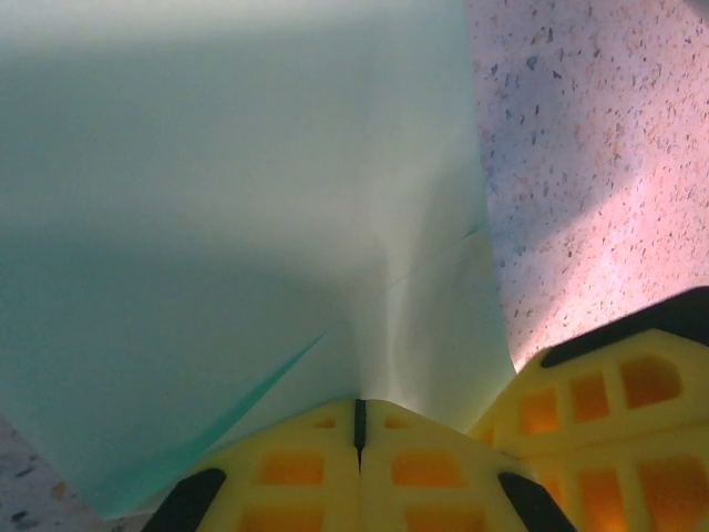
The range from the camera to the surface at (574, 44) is 4.6in.
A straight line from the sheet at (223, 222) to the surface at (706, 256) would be 10.0in long.
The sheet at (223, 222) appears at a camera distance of 2.7in.
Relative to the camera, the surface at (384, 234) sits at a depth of 3.5in.
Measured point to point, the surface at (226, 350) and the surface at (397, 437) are 1.3in apart.
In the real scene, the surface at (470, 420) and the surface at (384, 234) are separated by 2.6in, point to point.
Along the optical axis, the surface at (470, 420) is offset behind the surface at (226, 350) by 1.9in.
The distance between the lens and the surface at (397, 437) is 2.8in.
